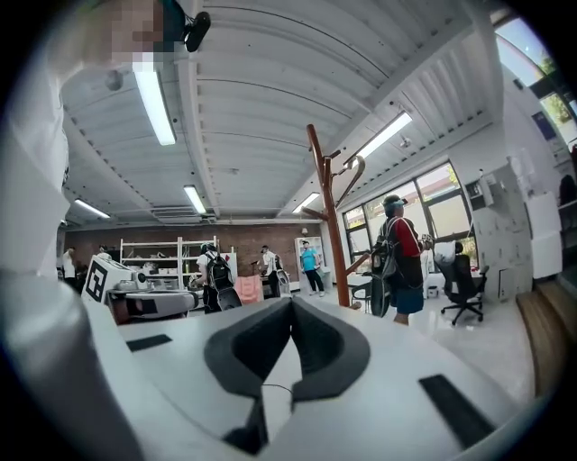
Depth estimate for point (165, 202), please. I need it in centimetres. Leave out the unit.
302

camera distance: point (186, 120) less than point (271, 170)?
yes

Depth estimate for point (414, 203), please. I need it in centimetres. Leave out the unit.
264

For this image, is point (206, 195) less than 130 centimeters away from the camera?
no

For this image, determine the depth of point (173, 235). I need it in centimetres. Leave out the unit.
393

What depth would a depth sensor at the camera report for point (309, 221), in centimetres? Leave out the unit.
545

